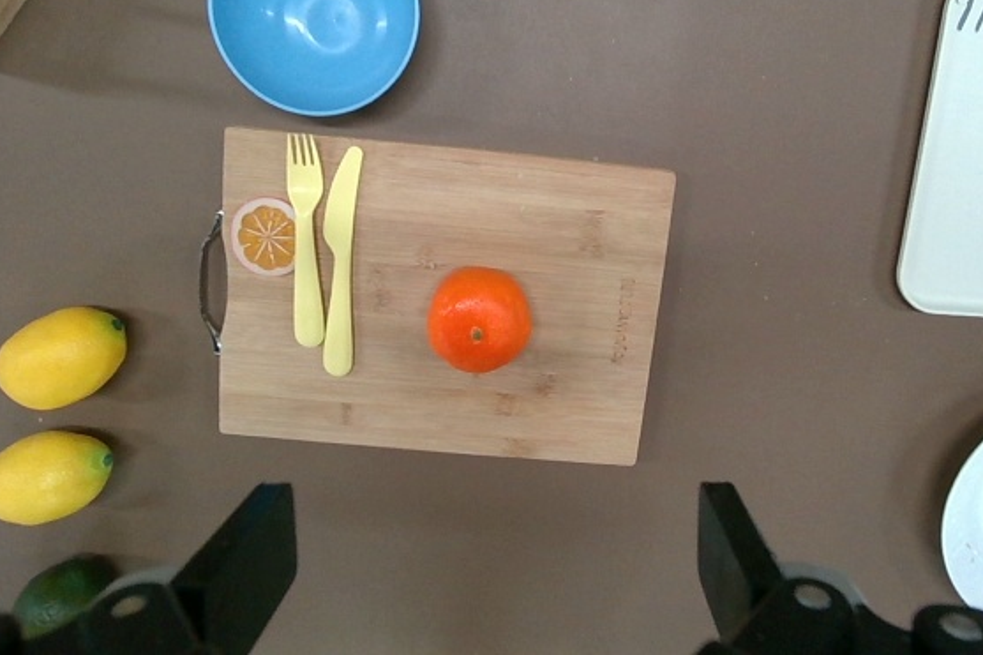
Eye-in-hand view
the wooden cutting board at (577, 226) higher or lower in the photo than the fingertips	higher
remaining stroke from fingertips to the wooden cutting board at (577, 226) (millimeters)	357
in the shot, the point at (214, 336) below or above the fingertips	above
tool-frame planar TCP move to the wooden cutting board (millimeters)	right 37 / up 40
